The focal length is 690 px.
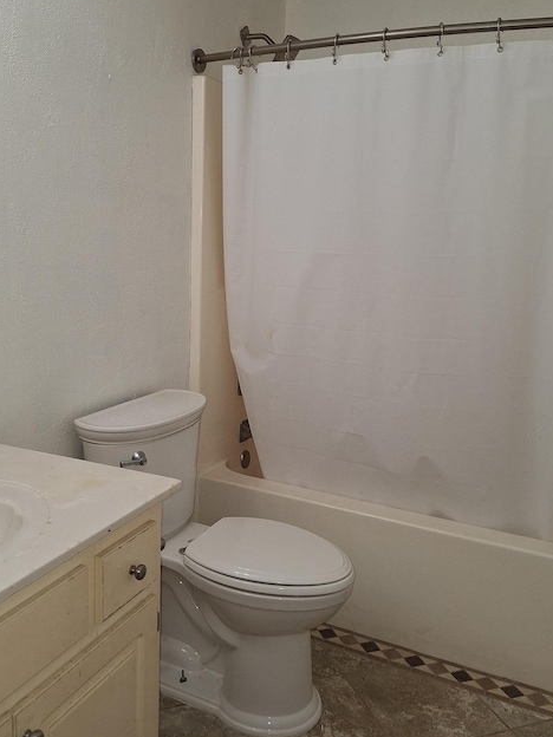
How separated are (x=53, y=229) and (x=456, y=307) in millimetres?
1133

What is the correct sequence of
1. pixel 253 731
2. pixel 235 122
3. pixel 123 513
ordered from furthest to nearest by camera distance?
1. pixel 235 122
2. pixel 253 731
3. pixel 123 513

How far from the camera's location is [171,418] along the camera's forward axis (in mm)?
1810

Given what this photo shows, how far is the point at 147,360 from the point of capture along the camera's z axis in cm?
208

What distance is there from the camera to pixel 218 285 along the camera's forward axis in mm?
2377

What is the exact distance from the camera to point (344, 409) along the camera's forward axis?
2.22 metres

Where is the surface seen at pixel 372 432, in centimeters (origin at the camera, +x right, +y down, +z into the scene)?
(30, 20, 220)

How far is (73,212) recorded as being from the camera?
1682 millimetres

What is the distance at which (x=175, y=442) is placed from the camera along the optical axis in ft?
6.13

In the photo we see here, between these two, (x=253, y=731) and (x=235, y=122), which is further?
(x=235, y=122)

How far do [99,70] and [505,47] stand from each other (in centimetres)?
107

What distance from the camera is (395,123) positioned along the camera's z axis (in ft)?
6.52

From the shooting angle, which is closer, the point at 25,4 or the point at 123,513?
the point at 123,513

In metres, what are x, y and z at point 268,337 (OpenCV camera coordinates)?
(-0.03, -0.10, 2.25)

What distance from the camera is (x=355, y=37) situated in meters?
1.93

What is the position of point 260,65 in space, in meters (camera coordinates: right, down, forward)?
(-0.05, -0.94, 2.10)

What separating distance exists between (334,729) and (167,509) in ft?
2.30

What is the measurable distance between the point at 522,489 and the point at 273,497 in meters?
0.76

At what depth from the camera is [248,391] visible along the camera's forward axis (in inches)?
92.1

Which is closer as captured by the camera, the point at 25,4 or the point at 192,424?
the point at 25,4

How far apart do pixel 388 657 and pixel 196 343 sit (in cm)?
112

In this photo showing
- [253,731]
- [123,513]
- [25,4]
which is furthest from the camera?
[253,731]

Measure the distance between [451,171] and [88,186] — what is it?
1008 mm
